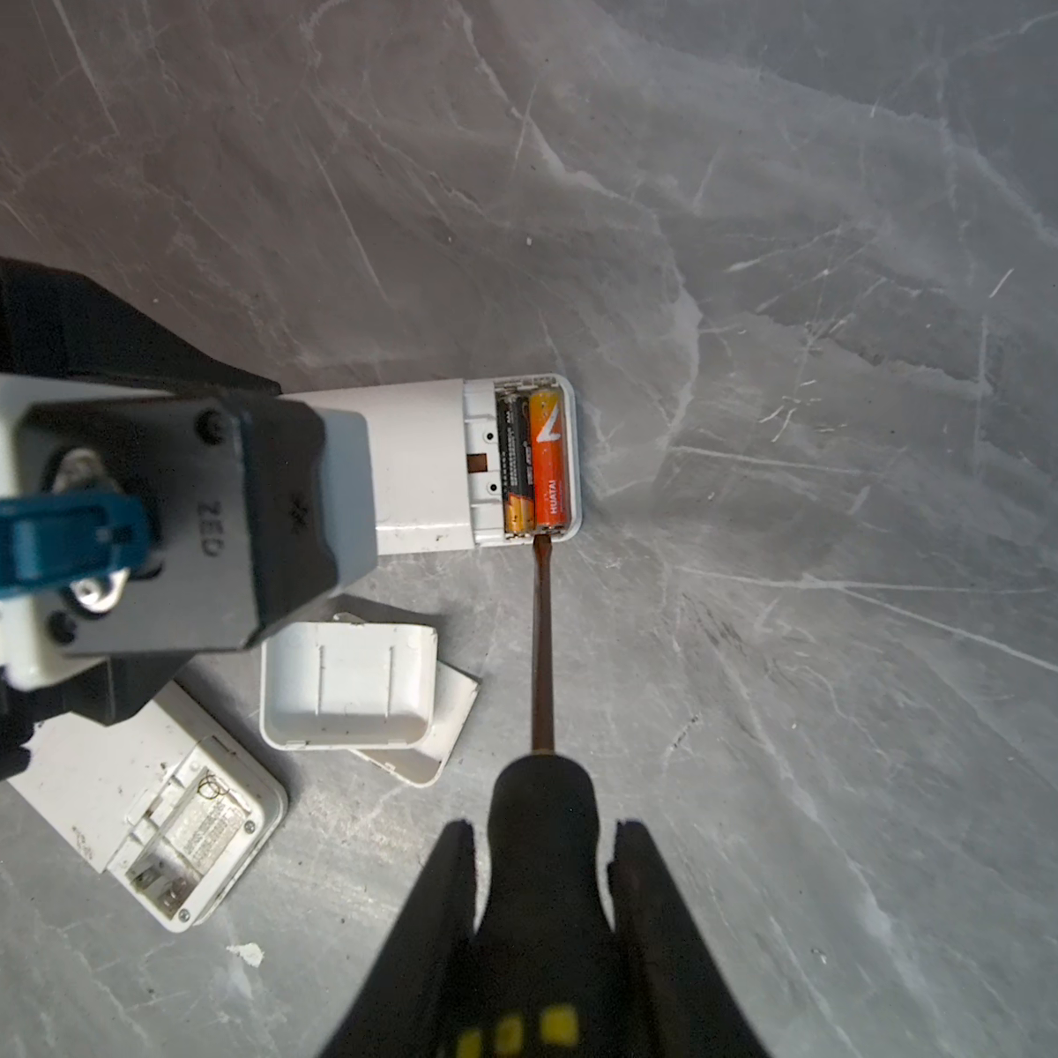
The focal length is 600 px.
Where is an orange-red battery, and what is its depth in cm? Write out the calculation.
Pixel: (548, 446)
Opposite edges: (545, 388), (553, 530)
Apparent size = √((553 − 545)² + (530 − 388)²) = 142 px
True size ≈ 4.5 cm
Depth = focal length × true size / apparent size = 600 × 4.5 / 142 = 19.0 cm
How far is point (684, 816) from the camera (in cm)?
20.2
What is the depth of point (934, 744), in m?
0.196
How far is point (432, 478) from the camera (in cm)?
19.7
